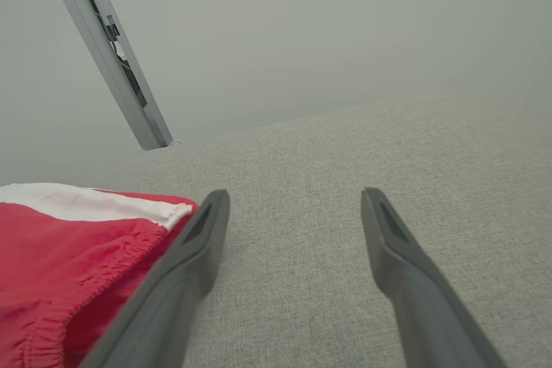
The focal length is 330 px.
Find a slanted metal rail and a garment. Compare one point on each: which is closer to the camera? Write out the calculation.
Slanted metal rail: pixel (92, 25), depth ≈ 56.2 cm
Garment: pixel (0, 276), depth ≈ 20.2 cm
Depths: 20.2 < 56.2
Closer to the camera: garment
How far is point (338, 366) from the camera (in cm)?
14.1
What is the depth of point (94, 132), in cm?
66.0
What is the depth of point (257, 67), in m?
0.618
